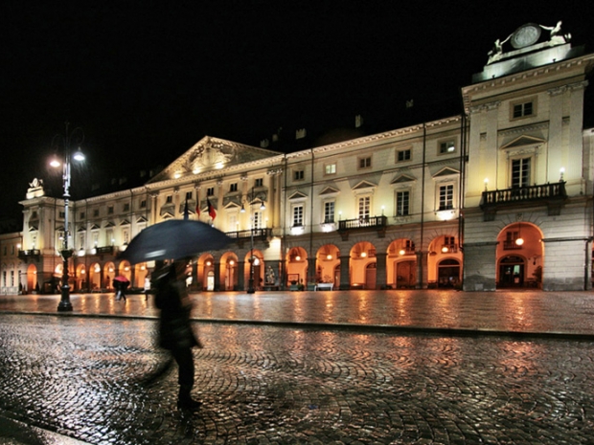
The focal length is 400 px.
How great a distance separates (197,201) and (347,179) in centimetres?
1801

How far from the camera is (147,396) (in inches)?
195

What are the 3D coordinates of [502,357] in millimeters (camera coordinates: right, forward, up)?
(3504, 6942, -2310)

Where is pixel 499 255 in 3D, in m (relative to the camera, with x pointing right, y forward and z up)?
(16.95, 34.05, -2.81)

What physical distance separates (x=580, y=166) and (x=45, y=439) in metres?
31.0

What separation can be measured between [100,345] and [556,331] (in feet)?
32.8

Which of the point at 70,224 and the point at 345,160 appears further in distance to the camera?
the point at 70,224

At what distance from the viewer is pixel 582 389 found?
5078 mm

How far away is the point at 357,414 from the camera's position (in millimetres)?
4277

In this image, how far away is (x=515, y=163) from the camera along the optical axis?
28574 millimetres

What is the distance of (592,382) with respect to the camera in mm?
5410

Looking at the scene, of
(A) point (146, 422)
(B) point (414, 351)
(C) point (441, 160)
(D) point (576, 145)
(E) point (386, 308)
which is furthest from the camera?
(C) point (441, 160)

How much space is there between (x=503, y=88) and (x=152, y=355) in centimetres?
2977

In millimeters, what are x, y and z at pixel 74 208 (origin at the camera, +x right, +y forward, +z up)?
(-35435, 61695, 2282)

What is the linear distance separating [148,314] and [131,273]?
4207 centimetres

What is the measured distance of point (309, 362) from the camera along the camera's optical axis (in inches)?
265

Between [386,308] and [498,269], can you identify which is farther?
[498,269]

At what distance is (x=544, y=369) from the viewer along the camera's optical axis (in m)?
6.08

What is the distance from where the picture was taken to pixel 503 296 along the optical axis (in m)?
22.1

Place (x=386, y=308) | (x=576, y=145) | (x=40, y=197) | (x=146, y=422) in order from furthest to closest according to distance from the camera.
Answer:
1. (x=40, y=197)
2. (x=576, y=145)
3. (x=386, y=308)
4. (x=146, y=422)

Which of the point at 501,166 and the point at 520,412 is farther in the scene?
the point at 501,166

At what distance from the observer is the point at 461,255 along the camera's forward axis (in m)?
34.4

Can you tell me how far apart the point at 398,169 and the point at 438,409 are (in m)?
32.7
